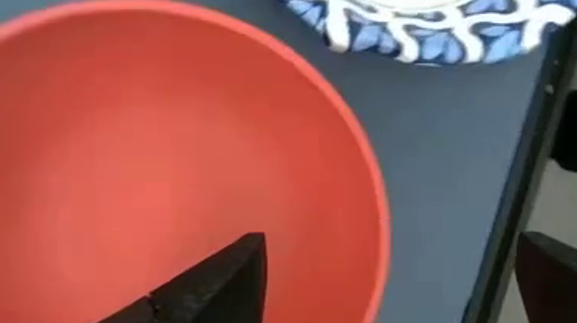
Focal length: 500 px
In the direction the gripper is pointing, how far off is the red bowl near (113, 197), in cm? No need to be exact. 11
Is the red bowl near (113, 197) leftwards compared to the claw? yep
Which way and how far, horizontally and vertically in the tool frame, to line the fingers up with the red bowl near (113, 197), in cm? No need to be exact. left 11 and down 3
